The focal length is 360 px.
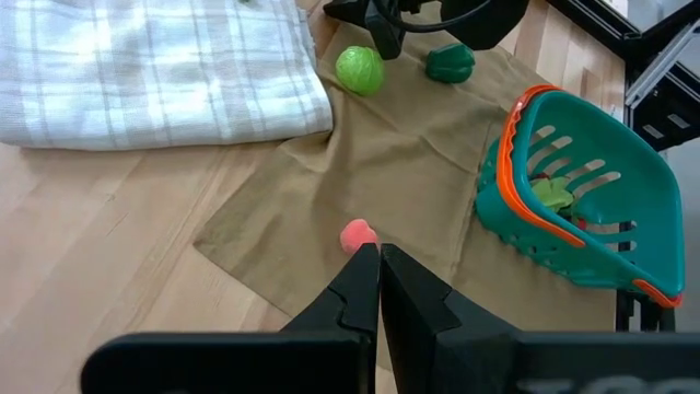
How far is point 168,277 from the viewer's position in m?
0.270

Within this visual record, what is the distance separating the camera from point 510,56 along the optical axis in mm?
515

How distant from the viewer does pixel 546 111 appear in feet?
1.236

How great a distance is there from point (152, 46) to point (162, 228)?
0.510 feet

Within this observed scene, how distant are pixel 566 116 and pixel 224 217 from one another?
1.204ft

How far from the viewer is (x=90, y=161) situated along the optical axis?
0.274 meters

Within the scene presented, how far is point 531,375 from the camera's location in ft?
0.118

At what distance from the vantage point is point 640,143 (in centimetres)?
38.1

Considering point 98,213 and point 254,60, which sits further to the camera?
point 254,60

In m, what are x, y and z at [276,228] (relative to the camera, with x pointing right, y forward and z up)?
(-0.067, 0.310, -0.025)

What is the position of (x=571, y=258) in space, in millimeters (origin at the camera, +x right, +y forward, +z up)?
(217, 347, -58)

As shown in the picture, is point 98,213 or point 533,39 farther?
point 533,39

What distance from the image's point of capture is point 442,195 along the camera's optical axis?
0.389 meters

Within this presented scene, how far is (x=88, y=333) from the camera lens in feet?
0.794

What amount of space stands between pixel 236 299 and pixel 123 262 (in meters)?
0.088

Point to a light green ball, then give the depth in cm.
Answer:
(359, 68), 35.6 cm

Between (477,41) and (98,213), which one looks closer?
(98,213)

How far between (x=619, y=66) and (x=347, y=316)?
0.787m
